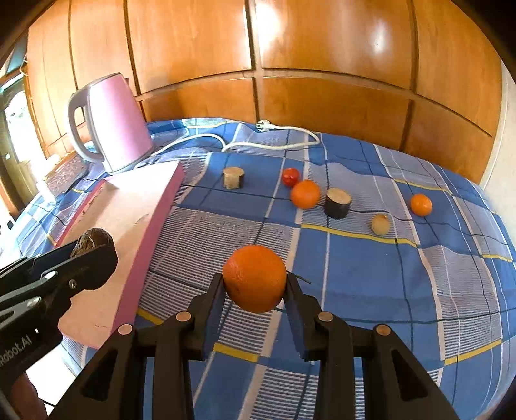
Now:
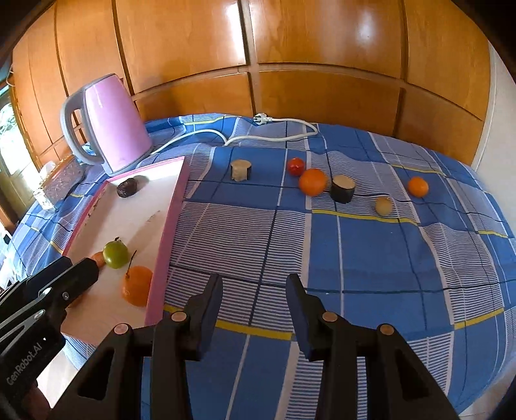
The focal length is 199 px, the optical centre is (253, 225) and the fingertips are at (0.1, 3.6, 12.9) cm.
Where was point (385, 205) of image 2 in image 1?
[382, 223]
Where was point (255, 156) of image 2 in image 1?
[251, 164]
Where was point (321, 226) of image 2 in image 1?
[308, 242]
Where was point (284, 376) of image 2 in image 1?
[245, 398]
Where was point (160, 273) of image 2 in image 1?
[136, 278]
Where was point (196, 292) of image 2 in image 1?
[171, 300]
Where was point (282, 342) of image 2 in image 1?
[247, 363]
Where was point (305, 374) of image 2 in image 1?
[267, 399]
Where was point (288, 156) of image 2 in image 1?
[284, 166]
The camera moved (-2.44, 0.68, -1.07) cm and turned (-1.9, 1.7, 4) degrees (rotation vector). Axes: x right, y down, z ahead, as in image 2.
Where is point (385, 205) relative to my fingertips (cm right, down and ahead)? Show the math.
Same point in image 1: (382, 223)
Lens distortion: too large to triangulate
Estimated depth ≈ 21.7 cm
Right of the camera ≈ 17.2 cm
Down from the camera ≈ -2.6 cm
From the fingertips = (right, down, depth) − fingertips = (17.2, -2.6, 21.7) − (0.1, 3.6, 12.9) = (17.1, -6.2, 8.8) cm
Between the fingers? no
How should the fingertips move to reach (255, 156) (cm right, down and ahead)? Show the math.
Same point in image 1: (251, 164)
Lens distortion: too large to triangulate
Estimated depth ≈ 32.7 cm
Right of the camera ≈ 0.4 cm
Down from the camera ≈ -11.8 cm
From the fingertips = (right, down, depth) − fingertips = (0.4, -11.8, 32.7) − (0.1, 3.6, 12.9) = (0.3, -15.4, 19.8) cm
Between the fingers? no
